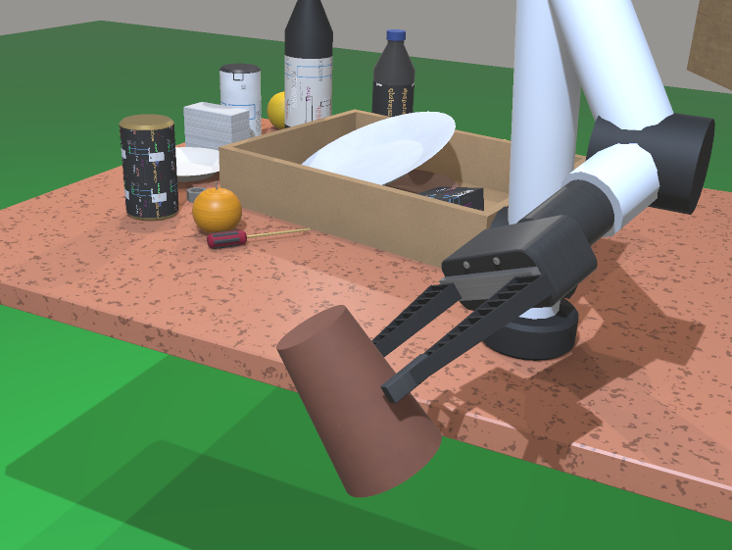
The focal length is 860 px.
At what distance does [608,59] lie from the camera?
24.05 inches

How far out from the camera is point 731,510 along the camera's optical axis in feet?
2.06

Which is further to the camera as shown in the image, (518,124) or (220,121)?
(220,121)

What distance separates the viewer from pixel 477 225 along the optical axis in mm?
926

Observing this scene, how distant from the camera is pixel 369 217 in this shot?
3.316 ft

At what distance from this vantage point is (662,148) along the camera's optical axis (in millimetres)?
602

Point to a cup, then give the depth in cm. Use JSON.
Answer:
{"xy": [356, 404], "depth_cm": 48.5}

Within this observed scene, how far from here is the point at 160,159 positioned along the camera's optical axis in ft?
3.44

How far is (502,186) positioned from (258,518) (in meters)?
0.73

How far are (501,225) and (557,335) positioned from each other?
0.11m

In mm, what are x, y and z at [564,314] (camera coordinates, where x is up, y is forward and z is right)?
(-36, 796, 185)

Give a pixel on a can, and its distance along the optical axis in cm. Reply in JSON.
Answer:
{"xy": [243, 91], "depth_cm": 137.7}

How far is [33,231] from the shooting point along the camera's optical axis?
40.51 inches

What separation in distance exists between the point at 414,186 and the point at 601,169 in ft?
2.08

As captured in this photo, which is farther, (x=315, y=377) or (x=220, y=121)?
(x=220, y=121)

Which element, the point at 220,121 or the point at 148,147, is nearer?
the point at 148,147

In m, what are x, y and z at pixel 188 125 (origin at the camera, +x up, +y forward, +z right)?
(0.237, 1.358, -0.282)

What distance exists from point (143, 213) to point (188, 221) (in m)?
0.06

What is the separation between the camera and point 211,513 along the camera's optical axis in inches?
59.70

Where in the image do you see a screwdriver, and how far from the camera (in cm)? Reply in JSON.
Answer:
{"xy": [238, 237], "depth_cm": 100.1}
